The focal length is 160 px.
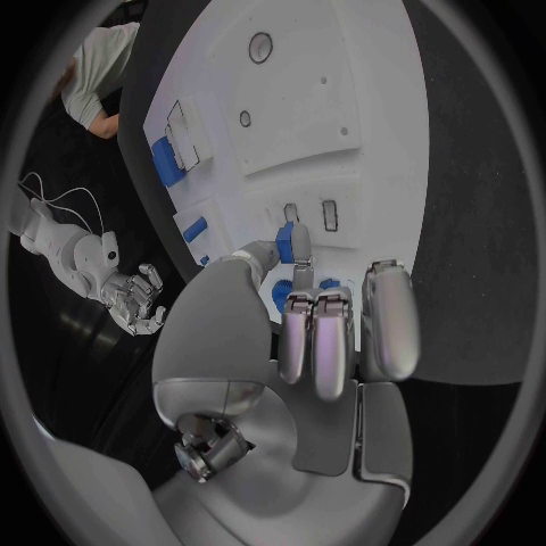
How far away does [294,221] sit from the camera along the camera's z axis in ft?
0.447

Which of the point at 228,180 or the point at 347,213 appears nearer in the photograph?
the point at 347,213

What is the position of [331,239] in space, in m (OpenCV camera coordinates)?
(0.048, -0.024, 0.126)

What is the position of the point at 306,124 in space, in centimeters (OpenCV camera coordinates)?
(2.2, -8.3, 8.7)

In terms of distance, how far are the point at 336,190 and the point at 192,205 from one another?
18.7 centimetres

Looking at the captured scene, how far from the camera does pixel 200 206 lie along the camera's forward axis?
18.0 cm

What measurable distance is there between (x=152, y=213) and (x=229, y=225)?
0.216 metres

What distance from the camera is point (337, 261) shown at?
13.9cm

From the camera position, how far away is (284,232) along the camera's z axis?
131mm

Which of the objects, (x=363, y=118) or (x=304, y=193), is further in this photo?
(x=304, y=193)

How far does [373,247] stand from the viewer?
11.4 cm

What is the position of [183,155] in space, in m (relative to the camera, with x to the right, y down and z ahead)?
(-0.098, -0.103, 0.133)

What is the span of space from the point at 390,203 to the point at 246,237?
0.488ft

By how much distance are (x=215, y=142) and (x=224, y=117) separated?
27 millimetres

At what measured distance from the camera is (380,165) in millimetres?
83

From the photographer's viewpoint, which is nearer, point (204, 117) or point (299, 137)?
point (299, 137)

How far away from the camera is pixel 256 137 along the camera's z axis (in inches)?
4.24

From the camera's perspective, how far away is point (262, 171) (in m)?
0.128

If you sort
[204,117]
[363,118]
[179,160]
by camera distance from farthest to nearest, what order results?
1. [179,160]
2. [204,117]
3. [363,118]

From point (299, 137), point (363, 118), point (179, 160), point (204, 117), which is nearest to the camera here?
point (363, 118)

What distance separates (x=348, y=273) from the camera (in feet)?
0.456

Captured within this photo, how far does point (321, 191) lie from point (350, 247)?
44 mm

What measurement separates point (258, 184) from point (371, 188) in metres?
0.097
